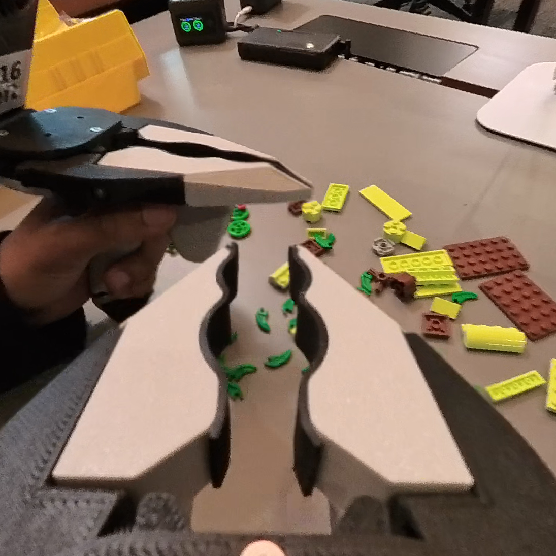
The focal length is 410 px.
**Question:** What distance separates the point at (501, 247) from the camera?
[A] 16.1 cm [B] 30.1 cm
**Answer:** B

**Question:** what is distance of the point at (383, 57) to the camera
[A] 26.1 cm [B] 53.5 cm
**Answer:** B

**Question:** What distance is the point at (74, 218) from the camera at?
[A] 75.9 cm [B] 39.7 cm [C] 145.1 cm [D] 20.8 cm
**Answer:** D

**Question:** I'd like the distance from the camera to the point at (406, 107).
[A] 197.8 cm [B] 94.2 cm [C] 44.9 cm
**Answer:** C

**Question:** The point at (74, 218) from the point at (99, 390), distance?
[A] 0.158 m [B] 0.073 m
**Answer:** A

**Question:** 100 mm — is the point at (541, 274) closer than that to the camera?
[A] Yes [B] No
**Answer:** B

